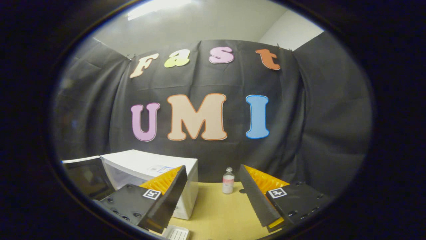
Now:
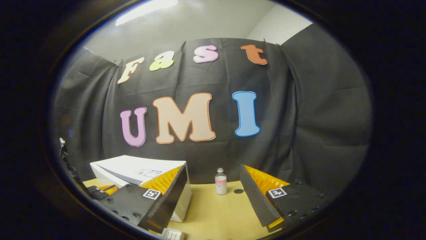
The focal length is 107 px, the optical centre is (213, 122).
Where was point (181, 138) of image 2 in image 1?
[193, 136]
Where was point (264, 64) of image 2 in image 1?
[277, 70]
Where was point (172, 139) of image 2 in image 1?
[184, 136]
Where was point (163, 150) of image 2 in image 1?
[174, 147]
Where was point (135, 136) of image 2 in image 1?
[146, 131]
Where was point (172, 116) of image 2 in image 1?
[186, 114]
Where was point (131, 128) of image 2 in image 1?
[141, 123]
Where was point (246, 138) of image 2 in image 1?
[255, 141]
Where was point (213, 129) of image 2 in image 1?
[225, 129]
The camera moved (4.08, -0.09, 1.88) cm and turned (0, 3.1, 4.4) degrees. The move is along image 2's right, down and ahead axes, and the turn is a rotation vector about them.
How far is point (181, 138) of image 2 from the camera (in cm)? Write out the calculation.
Same point in image 1: (193, 136)
Lens distortion: small
With the camera's turn undone = (193, 136) rotated by (0, -3.1, -4.4) degrees = (188, 138)
Shift in x = 188 - 181 = 7 px, too small to triangulate
Depth by eye ≈ 58.8 cm
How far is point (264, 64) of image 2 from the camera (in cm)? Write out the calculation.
Same point in image 1: (277, 70)
Lens distortion: too large to triangulate
Depth by eye ≈ 64.1 cm
